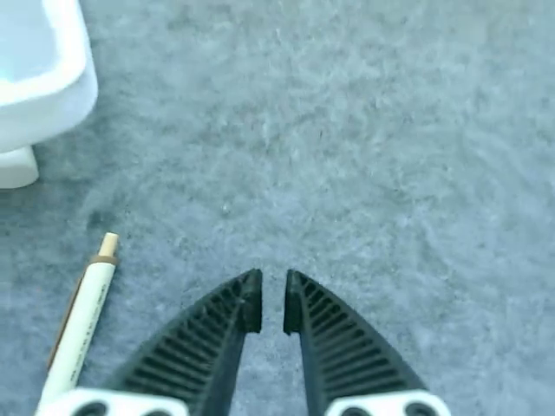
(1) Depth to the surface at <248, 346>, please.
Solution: 166 mm
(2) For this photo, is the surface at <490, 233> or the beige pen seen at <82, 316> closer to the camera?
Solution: The beige pen seen at <82, 316>
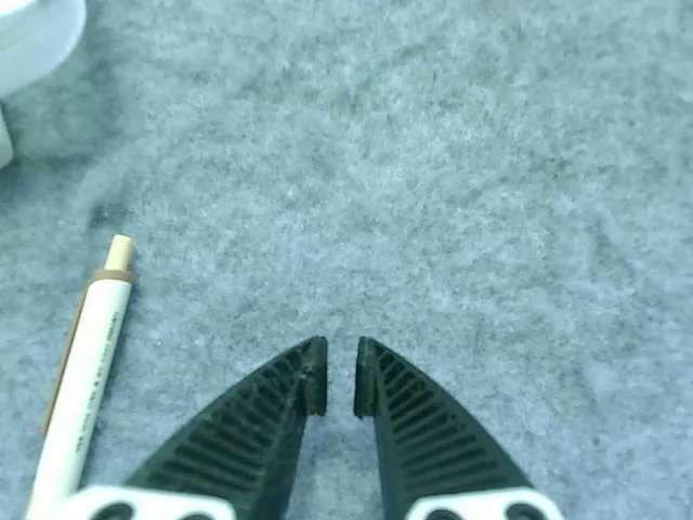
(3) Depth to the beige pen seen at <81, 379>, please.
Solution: 135 mm
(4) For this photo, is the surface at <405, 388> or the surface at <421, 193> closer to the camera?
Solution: The surface at <405, 388>
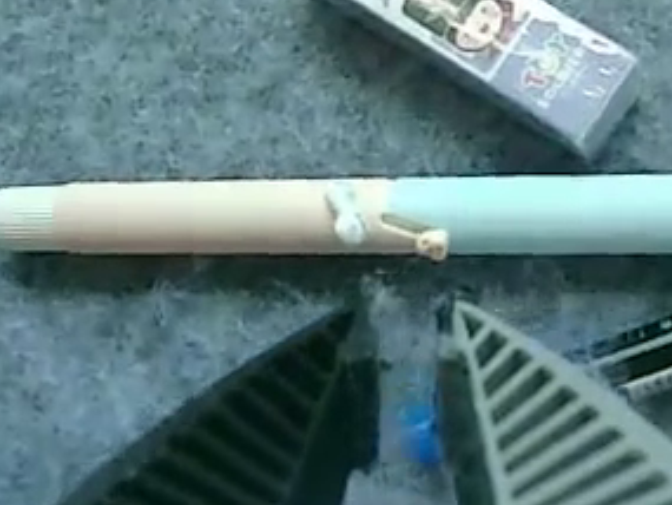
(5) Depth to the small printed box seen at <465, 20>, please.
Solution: 170 mm
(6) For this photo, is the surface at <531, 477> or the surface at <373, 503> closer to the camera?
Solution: The surface at <531, 477>
